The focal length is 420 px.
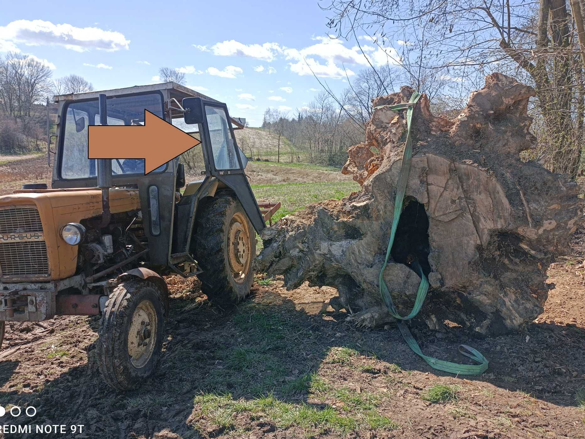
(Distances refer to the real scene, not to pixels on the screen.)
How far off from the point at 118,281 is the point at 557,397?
11.8ft

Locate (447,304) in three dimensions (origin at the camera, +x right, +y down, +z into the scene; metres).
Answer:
(1.58, 0.87, 4.29)

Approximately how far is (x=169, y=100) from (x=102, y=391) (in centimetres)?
294

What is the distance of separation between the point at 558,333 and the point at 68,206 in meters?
4.65

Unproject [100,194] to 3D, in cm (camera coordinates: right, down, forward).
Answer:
(-181, -23, 390)

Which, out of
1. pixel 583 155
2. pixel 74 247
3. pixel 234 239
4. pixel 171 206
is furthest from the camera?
pixel 583 155

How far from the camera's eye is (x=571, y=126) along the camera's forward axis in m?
6.61

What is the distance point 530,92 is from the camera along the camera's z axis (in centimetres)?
394

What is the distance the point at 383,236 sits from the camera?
4324 millimetres

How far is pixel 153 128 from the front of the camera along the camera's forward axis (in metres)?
4.65

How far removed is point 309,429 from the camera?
2.87 meters

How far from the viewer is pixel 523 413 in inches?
116

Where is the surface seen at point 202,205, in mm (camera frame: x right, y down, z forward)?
(-1102, -166, 5082)

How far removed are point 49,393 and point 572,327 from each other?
16.1 ft

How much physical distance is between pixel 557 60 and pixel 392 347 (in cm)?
465

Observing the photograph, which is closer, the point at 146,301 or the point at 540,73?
the point at 146,301

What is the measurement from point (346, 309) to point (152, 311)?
2136 mm

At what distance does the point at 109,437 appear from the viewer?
2896 millimetres

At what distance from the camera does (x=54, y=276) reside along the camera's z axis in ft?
11.2

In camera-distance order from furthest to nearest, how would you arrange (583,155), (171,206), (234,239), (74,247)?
(583,155) → (234,239) → (171,206) → (74,247)

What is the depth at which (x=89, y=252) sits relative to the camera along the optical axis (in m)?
3.75

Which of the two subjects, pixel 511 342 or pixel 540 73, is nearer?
pixel 511 342
